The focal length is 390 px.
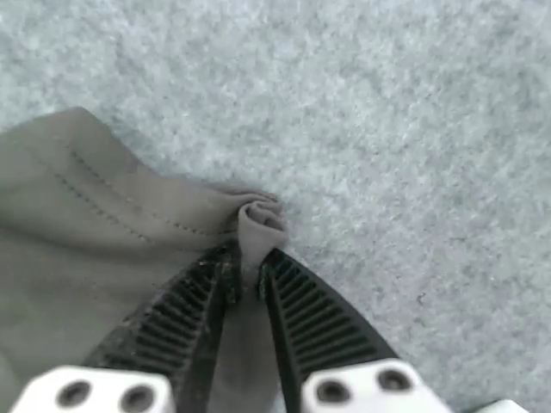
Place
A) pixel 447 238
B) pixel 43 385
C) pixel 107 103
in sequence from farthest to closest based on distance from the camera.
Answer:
pixel 447 238, pixel 107 103, pixel 43 385

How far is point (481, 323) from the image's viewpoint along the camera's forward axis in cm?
14.0

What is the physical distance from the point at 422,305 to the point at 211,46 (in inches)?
4.25

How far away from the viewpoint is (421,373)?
143mm

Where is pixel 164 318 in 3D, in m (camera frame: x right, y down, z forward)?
(-0.025, 0.028, 0.093)

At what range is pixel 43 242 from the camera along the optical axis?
0.368ft

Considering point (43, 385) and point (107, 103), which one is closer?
point (43, 385)

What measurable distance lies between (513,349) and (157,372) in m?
0.132

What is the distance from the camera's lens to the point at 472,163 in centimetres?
12.5

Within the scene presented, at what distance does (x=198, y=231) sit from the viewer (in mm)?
117

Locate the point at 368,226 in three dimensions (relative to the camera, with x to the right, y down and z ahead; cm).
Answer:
(3.2, 0.8, 12.6)

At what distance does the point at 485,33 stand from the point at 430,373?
11.6cm

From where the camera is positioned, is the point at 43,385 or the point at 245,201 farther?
the point at 245,201

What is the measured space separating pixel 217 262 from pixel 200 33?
0.065m

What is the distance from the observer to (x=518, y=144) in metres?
0.125

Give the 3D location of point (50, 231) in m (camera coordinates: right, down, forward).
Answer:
(-0.062, 0.008, 0.110)

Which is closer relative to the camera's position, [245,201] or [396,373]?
[396,373]

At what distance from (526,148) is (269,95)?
8.5 cm

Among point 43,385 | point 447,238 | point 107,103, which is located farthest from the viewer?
point 447,238

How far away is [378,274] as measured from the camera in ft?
0.428

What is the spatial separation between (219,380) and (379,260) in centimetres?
6.7

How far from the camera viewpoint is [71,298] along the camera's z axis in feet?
0.387

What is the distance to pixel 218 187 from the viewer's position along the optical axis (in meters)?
0.116
